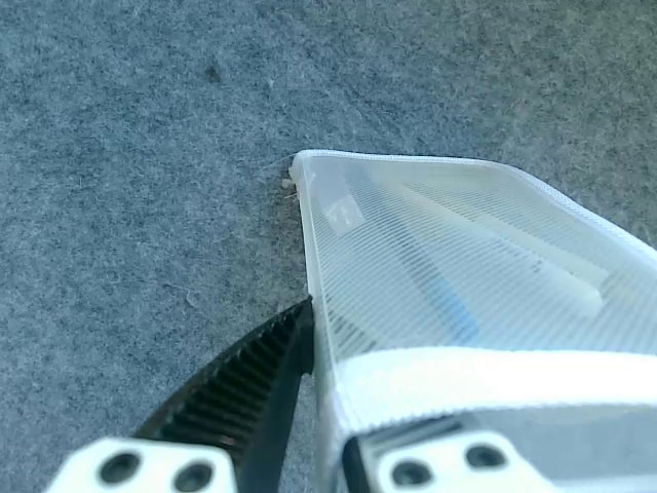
Prompt: The point at (x=165, y=262) is how far from the camera (centimetres)? Don't use digits.
Response: twenty-six centimetres

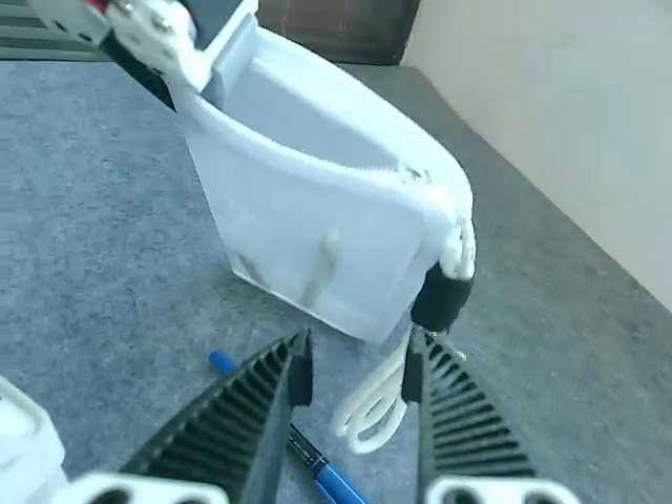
Prompt: The point at (x=315, y=322) is how far from the camera (centimetres)? Don't use digits.
Response: thirty-four centimetres

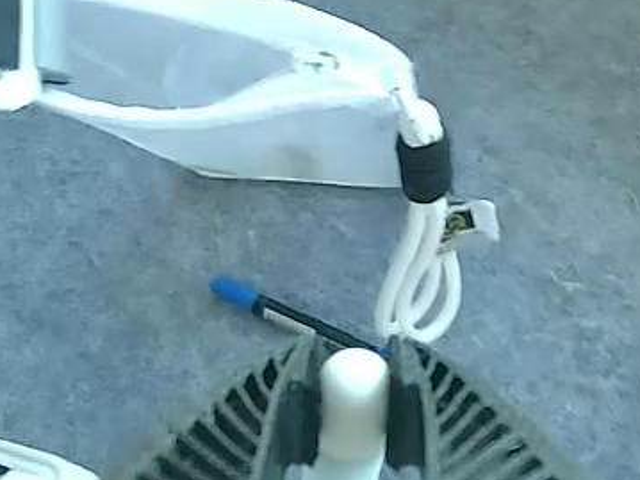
Prompt: The blue pen located at (x=275, y=313) is how far from the camera (centimetres)? Don't use digits.
Response: thirty-eight centimetres

